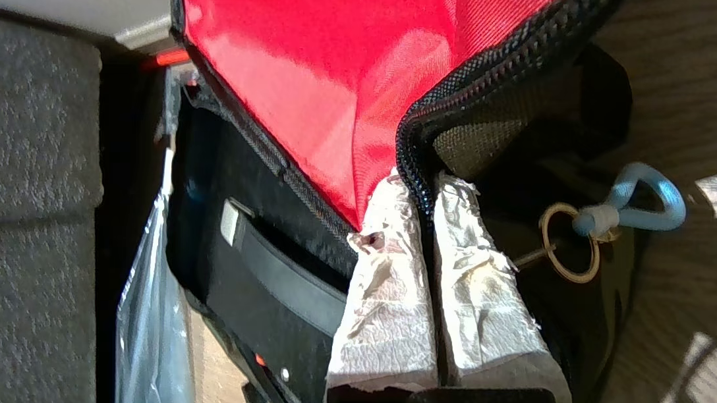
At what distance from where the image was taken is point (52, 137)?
1.955ft

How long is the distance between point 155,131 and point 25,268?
0.272 metres

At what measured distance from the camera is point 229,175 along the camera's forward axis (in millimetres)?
318

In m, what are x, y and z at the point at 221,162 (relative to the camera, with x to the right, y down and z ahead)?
(-0.103, -0.029, 0.330)

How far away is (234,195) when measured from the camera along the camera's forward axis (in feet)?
1.015

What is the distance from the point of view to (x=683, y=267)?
0.856 ft

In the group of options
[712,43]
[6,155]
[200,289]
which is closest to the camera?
[712,43]

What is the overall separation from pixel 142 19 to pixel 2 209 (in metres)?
0.303

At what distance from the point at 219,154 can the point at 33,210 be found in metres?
0.414

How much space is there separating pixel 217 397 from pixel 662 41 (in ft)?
2.236

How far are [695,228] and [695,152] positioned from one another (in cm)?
4.9

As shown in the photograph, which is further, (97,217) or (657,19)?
(97,217)

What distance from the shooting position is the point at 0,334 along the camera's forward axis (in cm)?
59.1

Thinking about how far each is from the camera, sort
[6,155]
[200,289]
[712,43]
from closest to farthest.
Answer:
1. [712,43]
2. [200,289]
3. [6,155]

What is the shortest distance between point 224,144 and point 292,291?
0.146 m

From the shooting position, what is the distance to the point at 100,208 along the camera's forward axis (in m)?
0.677

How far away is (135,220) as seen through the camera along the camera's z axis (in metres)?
0.722

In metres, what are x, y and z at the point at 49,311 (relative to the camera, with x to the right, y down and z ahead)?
(-0.442, 0.159, 0.630)

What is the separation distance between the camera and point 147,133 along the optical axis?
72.5 centimetres

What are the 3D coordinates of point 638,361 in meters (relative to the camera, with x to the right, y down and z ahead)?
(0.194, 0.111, 0.278)

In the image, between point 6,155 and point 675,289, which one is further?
point 6,155

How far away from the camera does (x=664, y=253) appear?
268 mm

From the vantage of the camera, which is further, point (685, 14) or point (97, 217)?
point (97, 217)
